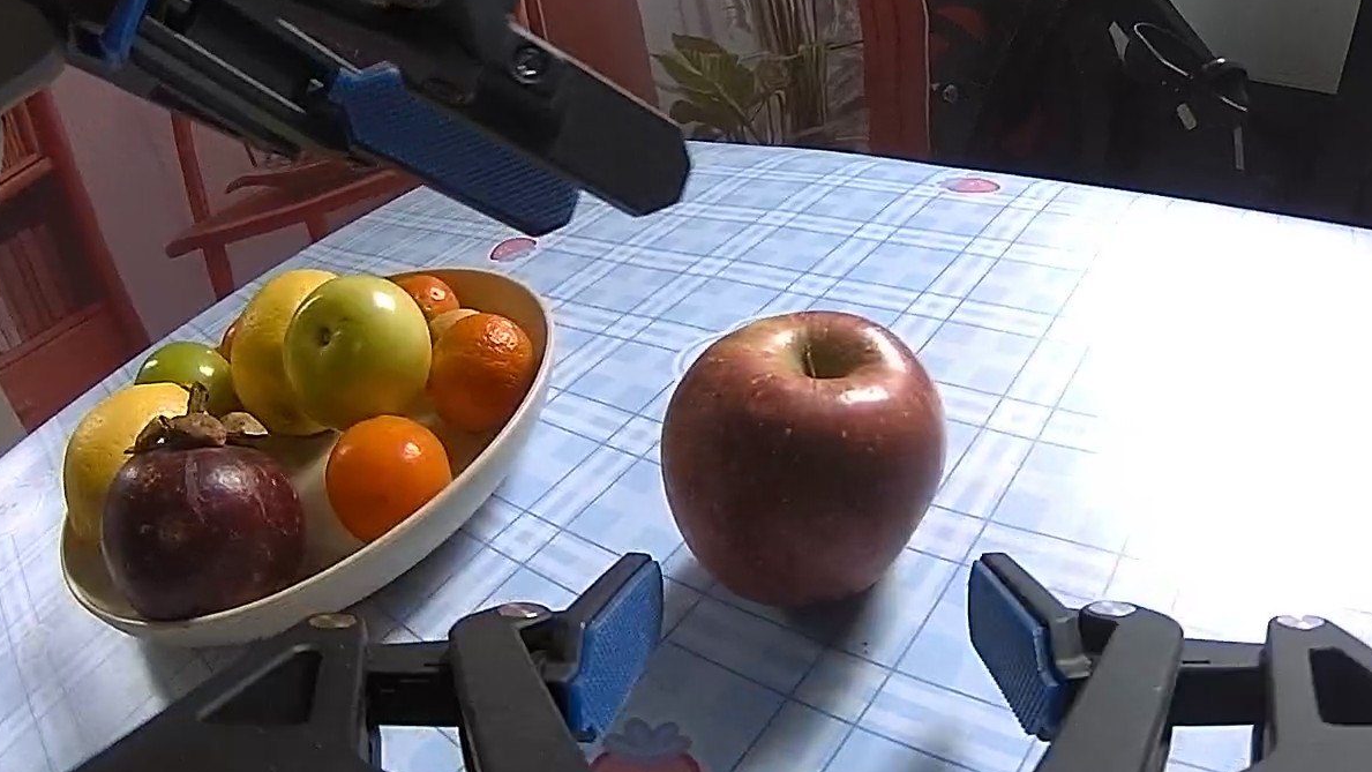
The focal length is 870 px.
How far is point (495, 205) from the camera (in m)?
0.176
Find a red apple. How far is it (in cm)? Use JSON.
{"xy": [806, 456], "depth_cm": 16.4}
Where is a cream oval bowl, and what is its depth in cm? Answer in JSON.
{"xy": [435, 531], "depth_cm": 20.3}
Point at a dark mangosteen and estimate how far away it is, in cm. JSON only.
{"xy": [202, 519], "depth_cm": 17.0}
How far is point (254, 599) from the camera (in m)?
0.183
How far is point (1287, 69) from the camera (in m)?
1.029
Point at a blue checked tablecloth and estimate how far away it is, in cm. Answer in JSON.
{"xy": [1336, 473], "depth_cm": 19.8}
